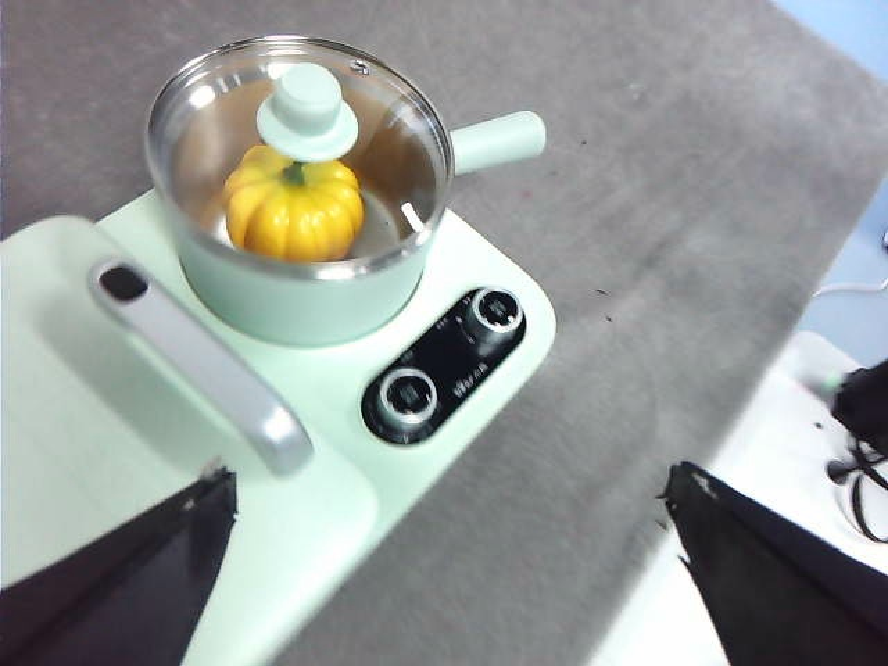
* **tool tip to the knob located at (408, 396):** 23.8 cm
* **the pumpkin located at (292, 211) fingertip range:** 26.8 cm
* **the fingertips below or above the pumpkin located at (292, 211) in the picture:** below
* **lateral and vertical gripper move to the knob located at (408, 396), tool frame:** 2.7 cm left, then 8.8 cm down
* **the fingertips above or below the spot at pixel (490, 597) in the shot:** above
